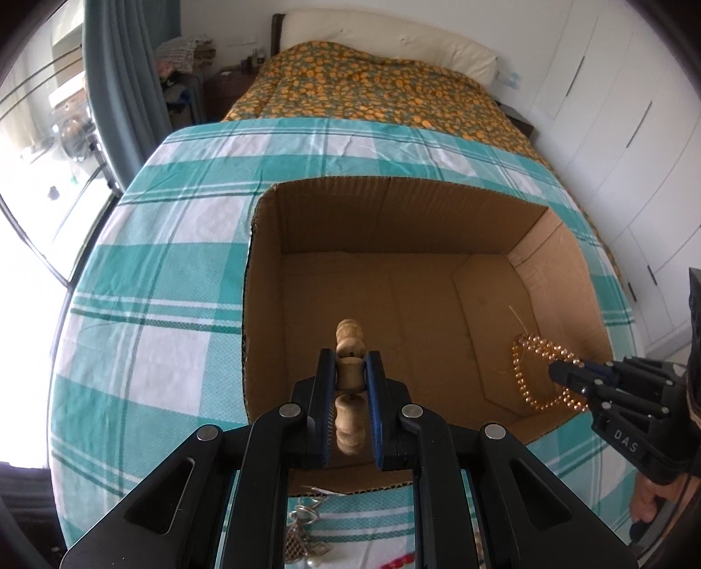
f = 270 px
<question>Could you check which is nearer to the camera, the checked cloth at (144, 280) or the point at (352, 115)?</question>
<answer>checked cloth at (144, 280)</answer>
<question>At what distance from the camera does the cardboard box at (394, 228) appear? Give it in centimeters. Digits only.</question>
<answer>23.8</answer>
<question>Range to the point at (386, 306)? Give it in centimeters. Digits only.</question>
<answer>24.3</answer>
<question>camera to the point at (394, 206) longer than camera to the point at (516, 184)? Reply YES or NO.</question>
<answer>NO.</answer>
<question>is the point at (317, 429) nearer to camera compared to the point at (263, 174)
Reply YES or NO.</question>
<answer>YES.</answer>
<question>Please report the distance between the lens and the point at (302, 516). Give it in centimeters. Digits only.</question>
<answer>14.8</answer>
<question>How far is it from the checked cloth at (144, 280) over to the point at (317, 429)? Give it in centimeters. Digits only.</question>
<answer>26.6</answer>
